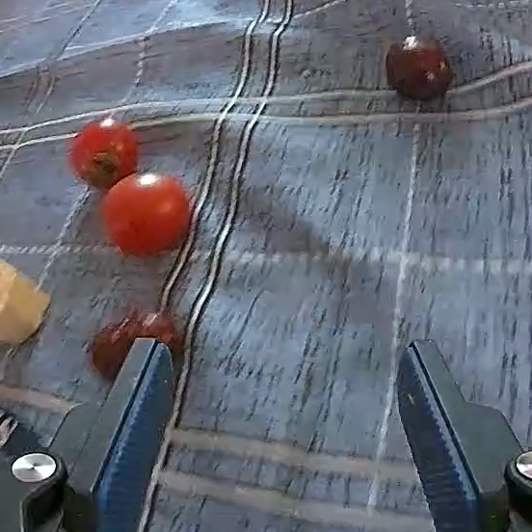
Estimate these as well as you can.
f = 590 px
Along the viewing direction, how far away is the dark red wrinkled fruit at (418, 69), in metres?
Depth: 0.231 metres.

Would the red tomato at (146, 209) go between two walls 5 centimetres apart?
Yes.

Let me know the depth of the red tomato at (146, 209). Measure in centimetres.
About 22.0 centimetres from the camera.

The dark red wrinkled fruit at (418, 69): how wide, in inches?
1.0 inches

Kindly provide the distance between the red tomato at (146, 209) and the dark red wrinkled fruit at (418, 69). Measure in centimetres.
~12.1 centimetres

